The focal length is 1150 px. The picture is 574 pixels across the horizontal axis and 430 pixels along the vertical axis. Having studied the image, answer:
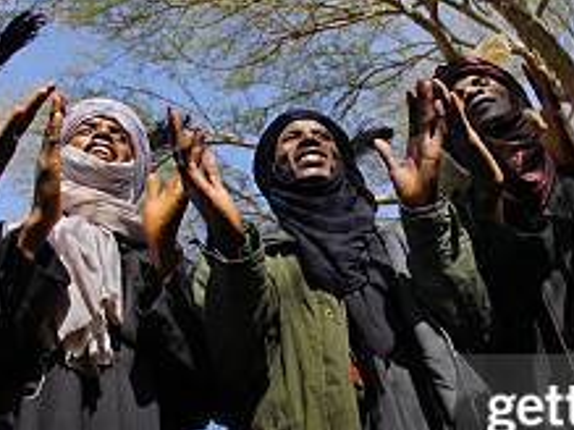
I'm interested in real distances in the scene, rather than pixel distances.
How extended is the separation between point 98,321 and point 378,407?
0.68 m

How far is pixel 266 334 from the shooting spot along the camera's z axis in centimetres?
265

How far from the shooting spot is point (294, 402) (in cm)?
257

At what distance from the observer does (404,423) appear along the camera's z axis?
8.68 ft

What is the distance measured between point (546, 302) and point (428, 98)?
0.58m

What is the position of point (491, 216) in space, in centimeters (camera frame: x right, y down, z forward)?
(48, 0, 270)

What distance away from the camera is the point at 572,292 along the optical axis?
2779 mm

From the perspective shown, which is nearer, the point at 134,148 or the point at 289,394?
the point at 289,394

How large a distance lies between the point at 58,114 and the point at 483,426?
122 cm

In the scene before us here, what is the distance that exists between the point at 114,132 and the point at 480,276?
1.09m

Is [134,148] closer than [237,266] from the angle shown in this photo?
No

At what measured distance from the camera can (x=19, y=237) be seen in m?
2.59

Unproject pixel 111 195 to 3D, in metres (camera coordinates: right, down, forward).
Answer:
(-0.47, -0.05, 3.08)

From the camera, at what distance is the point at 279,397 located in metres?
2.59

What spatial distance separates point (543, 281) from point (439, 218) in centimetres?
31

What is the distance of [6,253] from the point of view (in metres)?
2.62

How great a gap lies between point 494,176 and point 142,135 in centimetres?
103

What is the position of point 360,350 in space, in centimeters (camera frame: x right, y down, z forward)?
(18, 33, 279)

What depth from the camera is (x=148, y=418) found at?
2.59m

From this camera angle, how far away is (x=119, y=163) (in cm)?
311
